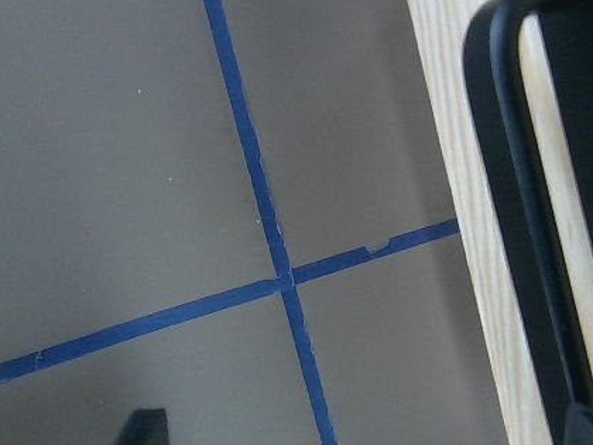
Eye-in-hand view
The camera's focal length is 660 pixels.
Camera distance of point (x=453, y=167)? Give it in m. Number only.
0.268
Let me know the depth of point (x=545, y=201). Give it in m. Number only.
0.166
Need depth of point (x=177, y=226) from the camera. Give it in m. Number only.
0.366
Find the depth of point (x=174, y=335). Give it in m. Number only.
0.367
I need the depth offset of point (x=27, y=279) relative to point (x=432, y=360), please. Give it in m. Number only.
-0.070
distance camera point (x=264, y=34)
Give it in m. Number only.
0.378
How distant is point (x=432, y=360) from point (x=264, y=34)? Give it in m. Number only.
0.222
